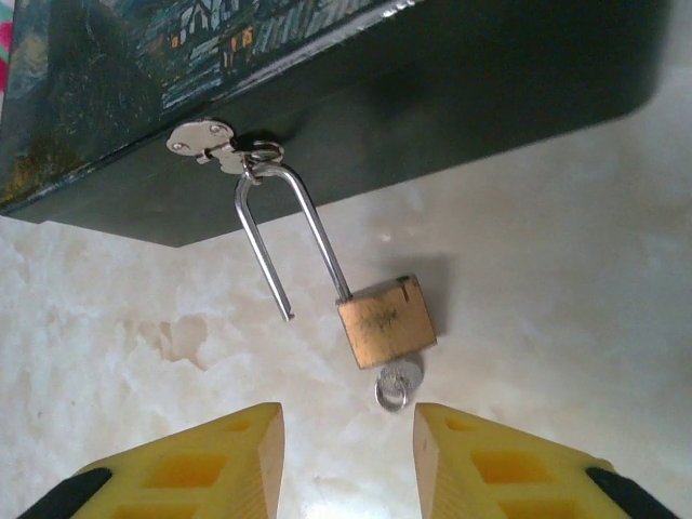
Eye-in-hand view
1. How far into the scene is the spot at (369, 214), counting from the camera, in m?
The camera is 0.181 m from the spot at (369, 214).
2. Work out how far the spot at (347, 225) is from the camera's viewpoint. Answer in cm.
Depth: 18.6 cm.
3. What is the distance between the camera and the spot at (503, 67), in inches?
Looks like 4.2 in.
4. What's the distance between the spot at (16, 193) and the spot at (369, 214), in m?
I'd say 0.140 m.
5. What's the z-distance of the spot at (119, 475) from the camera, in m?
0.063 m or so.
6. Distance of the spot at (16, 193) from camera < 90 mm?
nope
